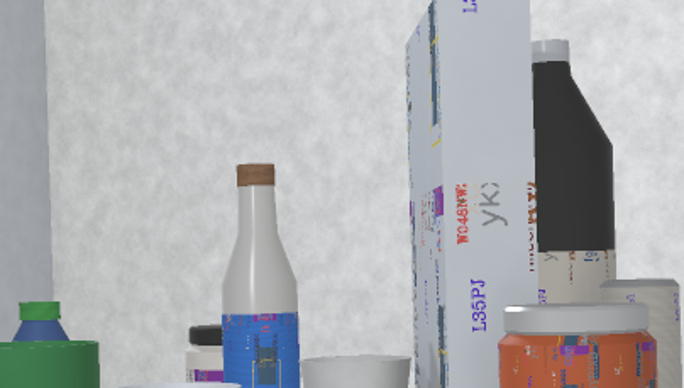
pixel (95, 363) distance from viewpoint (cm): 76
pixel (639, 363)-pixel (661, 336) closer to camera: pixel (639, 363)
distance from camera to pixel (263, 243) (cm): 109
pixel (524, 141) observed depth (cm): 84
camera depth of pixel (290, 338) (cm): 108
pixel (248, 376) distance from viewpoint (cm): 107
